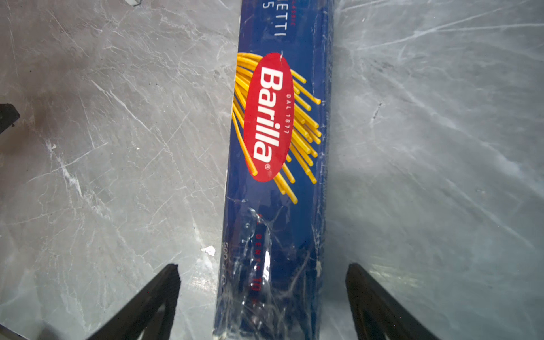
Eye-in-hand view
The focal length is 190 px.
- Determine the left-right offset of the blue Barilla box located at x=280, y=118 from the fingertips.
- Right 11 mm
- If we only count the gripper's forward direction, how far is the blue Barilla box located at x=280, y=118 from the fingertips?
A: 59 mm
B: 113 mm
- A
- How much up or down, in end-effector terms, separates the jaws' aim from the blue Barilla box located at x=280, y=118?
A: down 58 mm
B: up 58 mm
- B
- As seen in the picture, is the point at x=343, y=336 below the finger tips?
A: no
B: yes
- B
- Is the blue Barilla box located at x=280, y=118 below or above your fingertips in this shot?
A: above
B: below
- A
